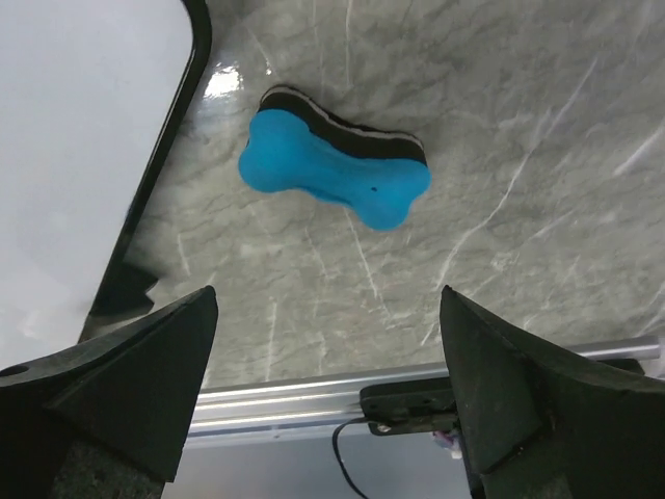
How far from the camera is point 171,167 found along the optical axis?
0.591 ft

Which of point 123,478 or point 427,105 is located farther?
point 427,105

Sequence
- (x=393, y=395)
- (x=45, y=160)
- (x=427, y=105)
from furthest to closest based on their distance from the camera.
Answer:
1. (x=393, y=395)
2. (x=427, y=105)
3. (x=45, y=160)

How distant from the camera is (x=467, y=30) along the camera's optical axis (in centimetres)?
14.2

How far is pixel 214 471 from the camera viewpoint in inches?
16.77

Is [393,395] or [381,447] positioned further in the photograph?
[381,447]

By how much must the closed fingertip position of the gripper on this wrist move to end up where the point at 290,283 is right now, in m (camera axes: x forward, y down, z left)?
(0.082, 0.002, 0.023)

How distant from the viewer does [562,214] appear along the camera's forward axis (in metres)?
0.20

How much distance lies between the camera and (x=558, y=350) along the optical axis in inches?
3.55

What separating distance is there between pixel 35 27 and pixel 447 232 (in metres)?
0.17

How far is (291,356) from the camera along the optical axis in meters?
0.28

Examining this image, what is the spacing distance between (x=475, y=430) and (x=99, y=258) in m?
0.16

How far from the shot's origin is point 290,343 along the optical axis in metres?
0.27

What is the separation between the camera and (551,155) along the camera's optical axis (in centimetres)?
17.6

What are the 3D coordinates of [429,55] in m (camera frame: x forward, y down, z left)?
(0.148, -0.070, -0.032)

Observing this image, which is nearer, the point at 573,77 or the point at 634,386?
the point at 634,386

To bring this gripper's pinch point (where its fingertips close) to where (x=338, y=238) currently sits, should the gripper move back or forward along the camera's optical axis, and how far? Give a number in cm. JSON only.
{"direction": "forward", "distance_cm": 5.9}

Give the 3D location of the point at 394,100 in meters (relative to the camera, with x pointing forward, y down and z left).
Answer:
(0.159, -0.058, -0.021)

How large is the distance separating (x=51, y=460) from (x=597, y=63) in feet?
0.64

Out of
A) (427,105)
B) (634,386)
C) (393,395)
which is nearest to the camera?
(634,386)

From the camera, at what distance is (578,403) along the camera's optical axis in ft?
0.20

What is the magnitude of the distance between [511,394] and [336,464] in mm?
381

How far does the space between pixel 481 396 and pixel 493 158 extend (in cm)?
11.0

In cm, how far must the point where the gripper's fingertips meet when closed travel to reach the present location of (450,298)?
4.4

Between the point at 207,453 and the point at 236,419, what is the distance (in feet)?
0.28

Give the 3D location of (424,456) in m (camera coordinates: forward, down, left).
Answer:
(0.400, 0.207, -0.082)

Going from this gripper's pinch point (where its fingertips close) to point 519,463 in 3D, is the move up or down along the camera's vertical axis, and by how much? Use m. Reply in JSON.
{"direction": "down", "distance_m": 0.025}
